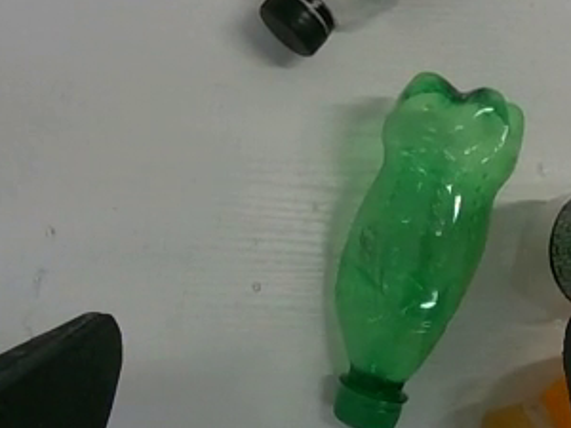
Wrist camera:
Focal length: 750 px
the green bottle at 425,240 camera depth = 30.0 cm
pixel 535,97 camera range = 37.6 cm
